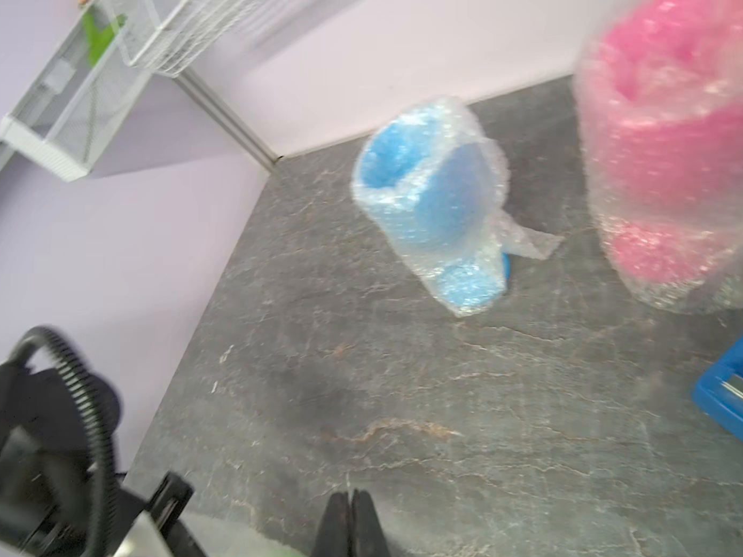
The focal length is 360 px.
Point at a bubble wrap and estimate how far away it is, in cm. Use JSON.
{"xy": [429, 172], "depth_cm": 23.6}
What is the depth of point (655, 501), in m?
0.233
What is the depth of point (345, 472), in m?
0.382
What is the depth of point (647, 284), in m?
0.274
